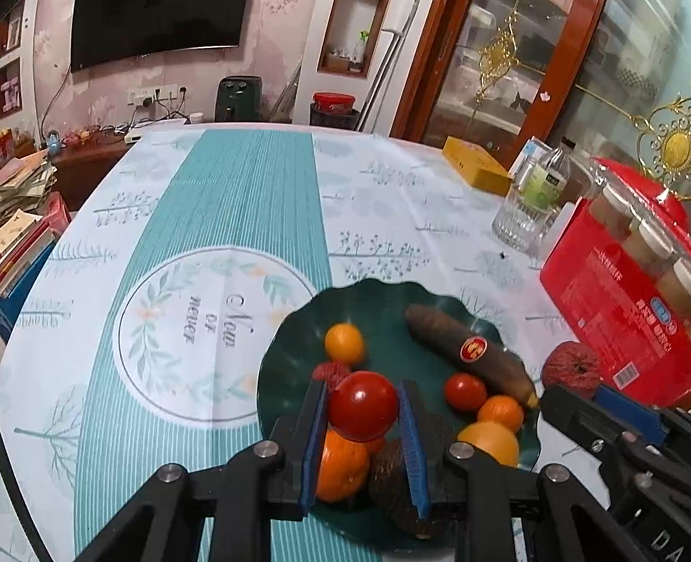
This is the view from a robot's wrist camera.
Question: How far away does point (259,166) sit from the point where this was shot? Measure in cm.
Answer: approx. 48.9 cm

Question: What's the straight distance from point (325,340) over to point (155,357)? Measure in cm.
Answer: approx. 14.8 cm

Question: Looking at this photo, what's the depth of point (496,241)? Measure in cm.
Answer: approx. 47.7 cm

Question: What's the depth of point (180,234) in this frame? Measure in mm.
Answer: approx. 343 mm

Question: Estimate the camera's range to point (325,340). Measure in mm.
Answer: approx. 255 mm

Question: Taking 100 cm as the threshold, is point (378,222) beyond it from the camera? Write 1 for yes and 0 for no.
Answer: 0

